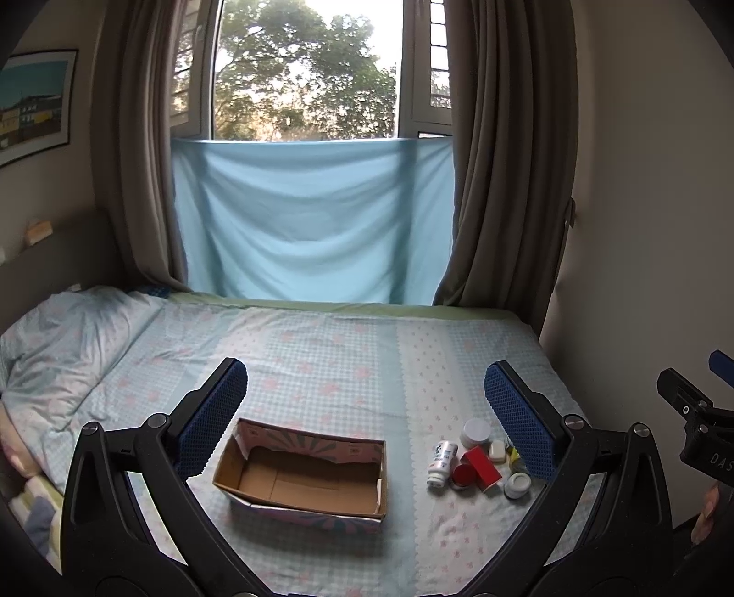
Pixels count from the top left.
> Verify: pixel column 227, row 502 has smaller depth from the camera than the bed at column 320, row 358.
yes
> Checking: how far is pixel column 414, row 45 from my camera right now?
~84.0 cm
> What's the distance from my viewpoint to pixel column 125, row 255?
~95.4 cm
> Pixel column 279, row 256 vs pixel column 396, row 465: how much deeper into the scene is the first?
~70.5 cm
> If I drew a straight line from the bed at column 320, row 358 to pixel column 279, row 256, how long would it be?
~59.4 cm
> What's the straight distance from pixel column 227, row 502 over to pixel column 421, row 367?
~64.4 cm
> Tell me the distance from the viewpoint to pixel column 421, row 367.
~80.9 cm
